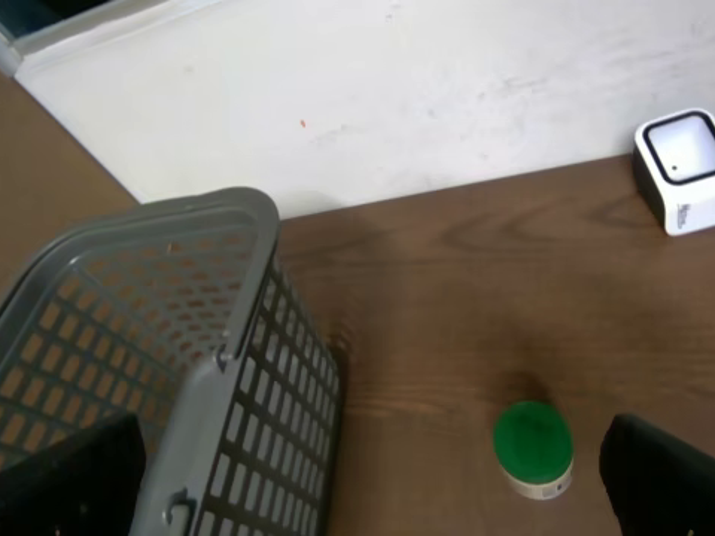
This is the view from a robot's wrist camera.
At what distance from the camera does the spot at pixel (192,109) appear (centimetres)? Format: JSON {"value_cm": 67.8}
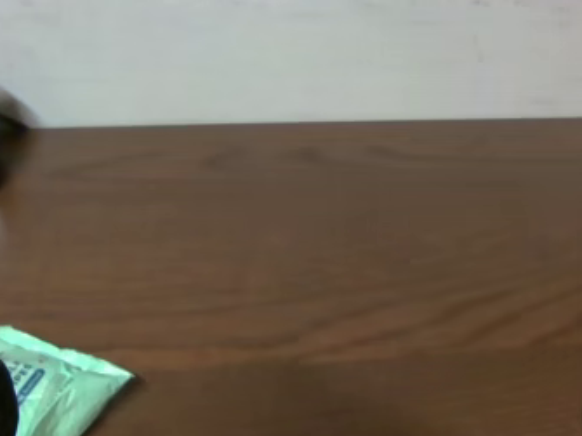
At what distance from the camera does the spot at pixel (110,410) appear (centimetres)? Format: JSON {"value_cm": 28.9}
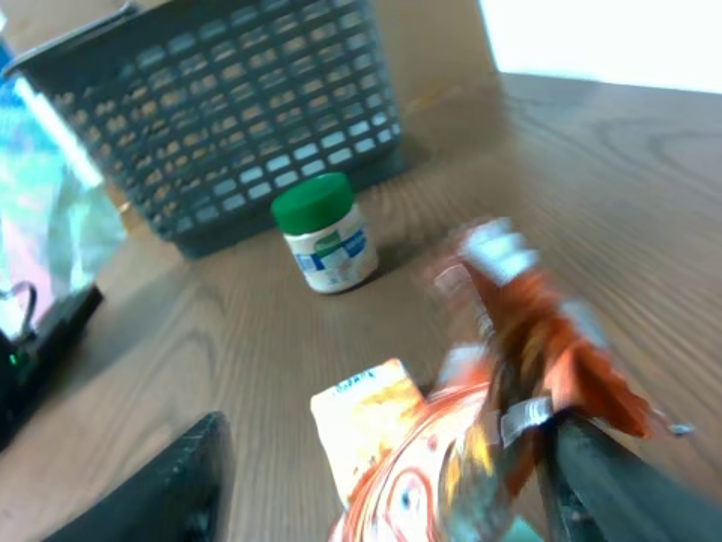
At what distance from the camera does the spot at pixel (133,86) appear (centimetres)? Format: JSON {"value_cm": 52.2}
